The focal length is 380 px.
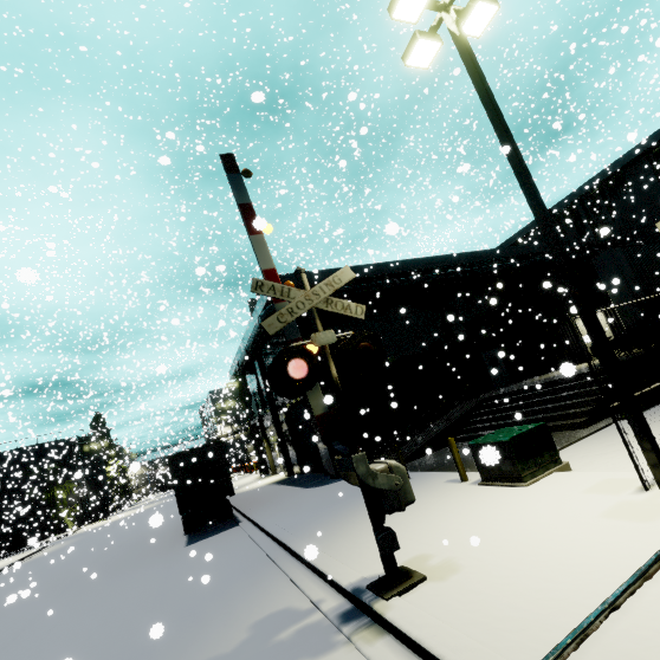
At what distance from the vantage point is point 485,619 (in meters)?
3.94

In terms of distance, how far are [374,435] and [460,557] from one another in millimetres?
14412

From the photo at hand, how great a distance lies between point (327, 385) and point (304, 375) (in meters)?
13.6

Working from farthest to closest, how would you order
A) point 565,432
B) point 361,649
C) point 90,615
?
point 565,432 > point 90,615 > point 361,649

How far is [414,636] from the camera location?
13.2 feet

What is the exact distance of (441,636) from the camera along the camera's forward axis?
12.6 feet

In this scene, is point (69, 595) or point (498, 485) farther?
point (69, 595)

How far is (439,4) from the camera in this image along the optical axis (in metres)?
7.69

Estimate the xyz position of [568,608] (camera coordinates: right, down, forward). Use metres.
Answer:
(2.44, 2.85, 3.66)

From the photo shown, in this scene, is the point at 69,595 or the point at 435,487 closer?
the point at 435,487

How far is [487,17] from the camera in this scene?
26.8 ft

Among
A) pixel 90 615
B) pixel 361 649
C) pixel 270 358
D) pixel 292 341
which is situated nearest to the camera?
pixel 361 649

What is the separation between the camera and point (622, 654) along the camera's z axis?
290cm

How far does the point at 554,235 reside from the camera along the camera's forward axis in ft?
21.2

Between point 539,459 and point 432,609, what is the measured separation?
5.10 metres

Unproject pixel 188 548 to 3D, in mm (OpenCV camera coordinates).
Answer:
(-5433, 8500, 14727)

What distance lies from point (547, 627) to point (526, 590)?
29.5 inches

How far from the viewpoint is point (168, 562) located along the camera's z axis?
528 inches

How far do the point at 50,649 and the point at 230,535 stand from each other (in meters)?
6.54

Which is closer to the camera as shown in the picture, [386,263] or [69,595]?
[69,595]

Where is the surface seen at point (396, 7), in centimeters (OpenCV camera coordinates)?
(132, -624, 748)

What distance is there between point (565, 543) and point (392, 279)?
59.0 feet

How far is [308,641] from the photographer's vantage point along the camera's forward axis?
524cm
